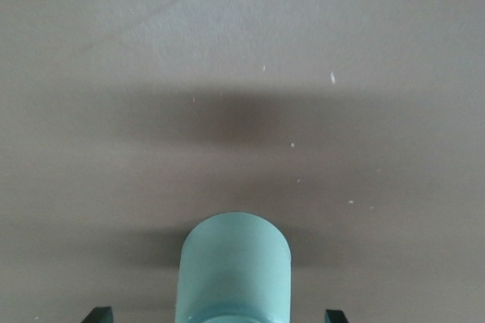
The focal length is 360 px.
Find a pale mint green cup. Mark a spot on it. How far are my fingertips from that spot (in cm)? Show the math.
Where the fingertips would meet: at (222, 317), depth ≈ 16.4 cm
Pale mint green cup: at (235, 276), depth ≈ 18.4 cm
Ahead = object depth - fingertip depth = 18.4 - 16.4 = 2.0 cm
Right of the fingertips ≈ 0.5 cm
Down from the fingertips ≈ -1.4 cm
Distance = √(ahead² + right² + down²) = √(2.0² + 0.5² + (-1.4)²) = 2.5 cm
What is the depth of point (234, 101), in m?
0.212
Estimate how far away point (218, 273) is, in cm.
18.7
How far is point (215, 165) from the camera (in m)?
0.225
